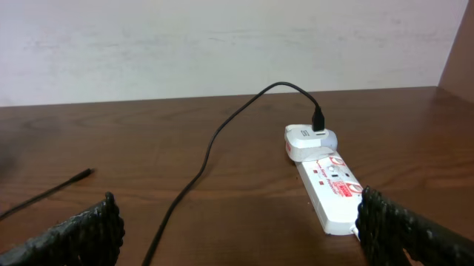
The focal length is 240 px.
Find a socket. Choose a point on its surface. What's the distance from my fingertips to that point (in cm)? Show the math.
Where the fingertips would meet: at (234, 219), depth ≈ 9.5 cm
Socket: at (330, 185), depth ≈ 29.9 cm
Forward = object depth − fingertip depth = 29.9 − 9.5 = 20.4 cm
Right of the fingertips ≈ 12.0 cm
Down from the fingertips ≈ 3.2 cm
Distance = √(forward² + right² + down²) = √(20.4² + 12.0² + 3.2²) = 23.9 cm
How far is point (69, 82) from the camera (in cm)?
58.3
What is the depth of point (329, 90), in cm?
62.4
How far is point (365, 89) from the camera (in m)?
0.619
